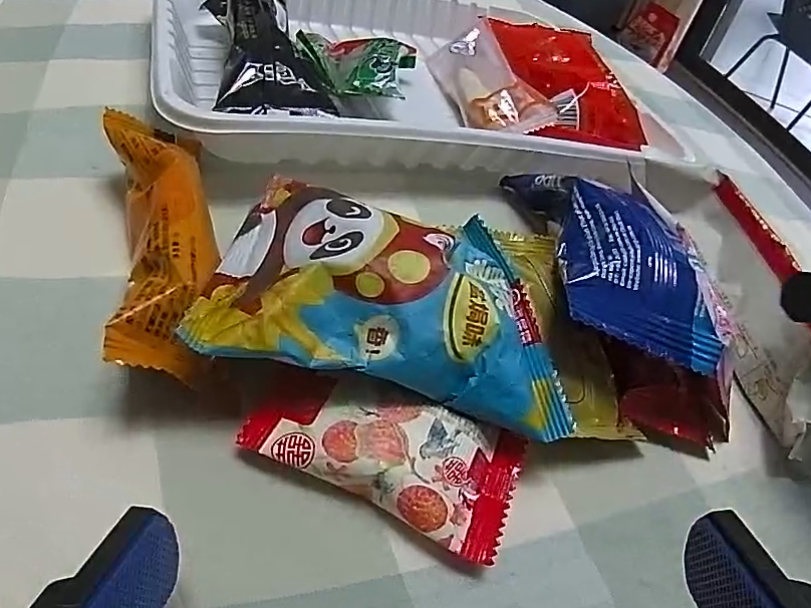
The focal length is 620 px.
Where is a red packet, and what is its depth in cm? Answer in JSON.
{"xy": [435, 468], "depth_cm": 15.1}
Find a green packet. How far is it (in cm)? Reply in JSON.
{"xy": [367, 64], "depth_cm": 28.2}
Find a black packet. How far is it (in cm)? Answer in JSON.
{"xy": [267, 78], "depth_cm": 23.9}
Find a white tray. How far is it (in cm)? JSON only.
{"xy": [418, 128], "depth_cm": 23.1}
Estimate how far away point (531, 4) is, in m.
0.53
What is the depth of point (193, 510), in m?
0.14
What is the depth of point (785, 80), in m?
2.44
